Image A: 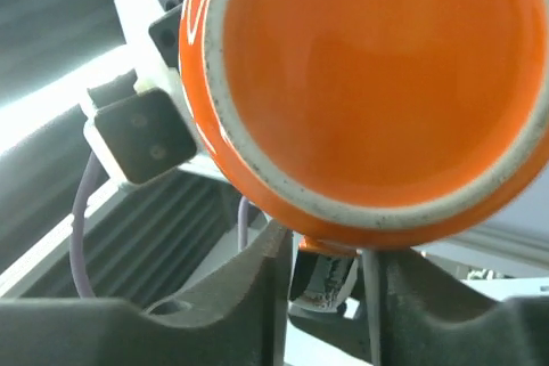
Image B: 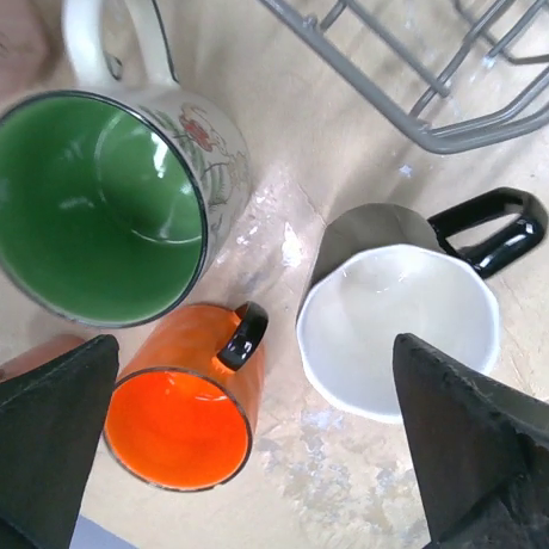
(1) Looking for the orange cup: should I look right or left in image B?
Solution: left
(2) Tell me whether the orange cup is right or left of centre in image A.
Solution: right
